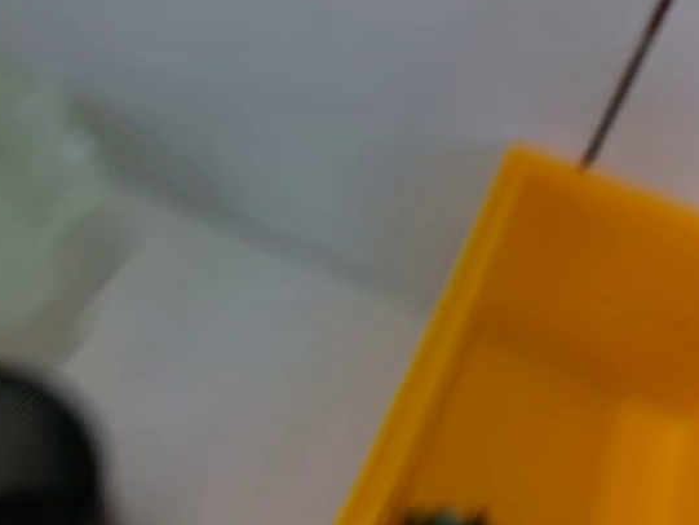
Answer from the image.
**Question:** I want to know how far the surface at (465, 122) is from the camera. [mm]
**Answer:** About 325 mm

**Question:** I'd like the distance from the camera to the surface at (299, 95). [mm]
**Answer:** About 341 mm

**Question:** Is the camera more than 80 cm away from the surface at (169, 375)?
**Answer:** No

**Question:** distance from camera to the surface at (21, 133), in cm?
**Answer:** About 39.1 cm

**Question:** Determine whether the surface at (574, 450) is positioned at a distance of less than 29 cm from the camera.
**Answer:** No

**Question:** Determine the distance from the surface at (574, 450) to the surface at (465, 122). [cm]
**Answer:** About 16.1 cm

